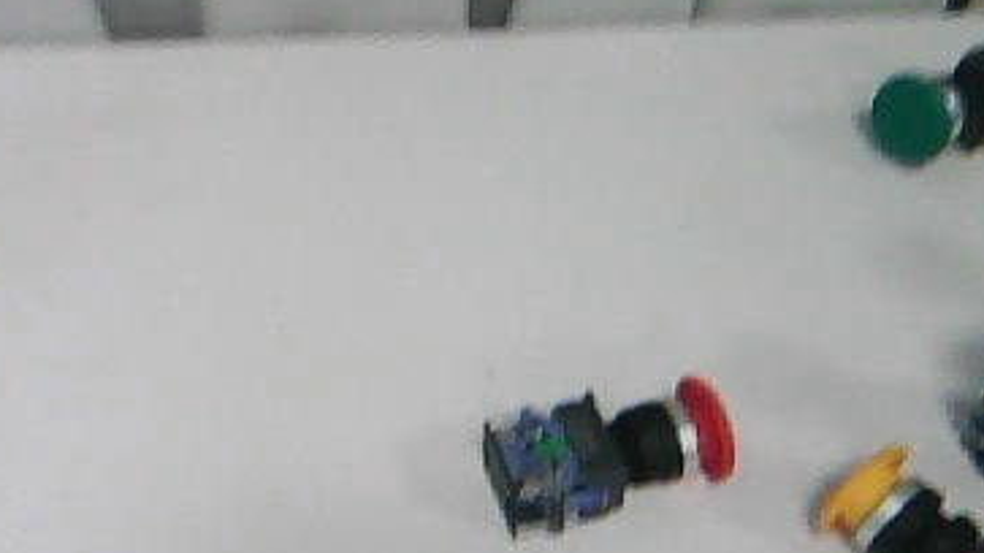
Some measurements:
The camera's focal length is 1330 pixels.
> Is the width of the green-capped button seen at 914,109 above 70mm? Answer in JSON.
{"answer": false}
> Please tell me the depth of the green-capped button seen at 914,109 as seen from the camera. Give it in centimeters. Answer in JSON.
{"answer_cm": 50}
